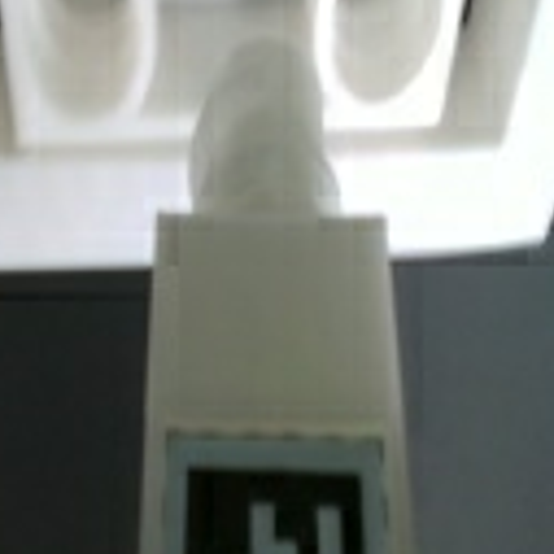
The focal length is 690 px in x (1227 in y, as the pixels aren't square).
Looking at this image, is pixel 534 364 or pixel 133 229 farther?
pixel 534 364

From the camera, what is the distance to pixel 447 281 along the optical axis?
24.0 centimetres

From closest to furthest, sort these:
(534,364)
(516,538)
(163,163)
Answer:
1. (163,163)
2. (534,364)
3. (516,538)

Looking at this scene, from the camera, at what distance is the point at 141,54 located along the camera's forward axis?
150mm

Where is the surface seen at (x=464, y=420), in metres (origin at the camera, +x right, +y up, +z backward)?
(0.072, -0.031, -0.273)

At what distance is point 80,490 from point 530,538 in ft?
0.643

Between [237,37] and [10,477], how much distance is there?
5.54 inches

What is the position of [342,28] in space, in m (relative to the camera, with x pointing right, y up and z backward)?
(0.016, 0.034, -0.172)

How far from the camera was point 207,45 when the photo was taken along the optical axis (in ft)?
0.574

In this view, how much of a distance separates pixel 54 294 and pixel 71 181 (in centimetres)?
6.1

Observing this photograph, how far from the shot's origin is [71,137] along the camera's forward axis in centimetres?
15.9

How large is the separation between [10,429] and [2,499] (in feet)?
0.082

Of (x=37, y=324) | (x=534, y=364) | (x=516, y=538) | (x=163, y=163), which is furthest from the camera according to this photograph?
(x=516, y=538)

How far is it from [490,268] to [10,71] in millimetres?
160

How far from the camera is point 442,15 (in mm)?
158

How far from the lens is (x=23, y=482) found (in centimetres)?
25.5

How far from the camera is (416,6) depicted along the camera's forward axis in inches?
6.58

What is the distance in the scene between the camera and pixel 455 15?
0.521ft

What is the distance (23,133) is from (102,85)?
0.019 metres

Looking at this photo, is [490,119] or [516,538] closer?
[490,119]

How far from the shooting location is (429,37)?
16.2cm

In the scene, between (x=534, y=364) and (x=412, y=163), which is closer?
(x=412, y=163)

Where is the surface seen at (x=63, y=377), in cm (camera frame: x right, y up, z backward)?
(-7.4, -2.0, -23.4)
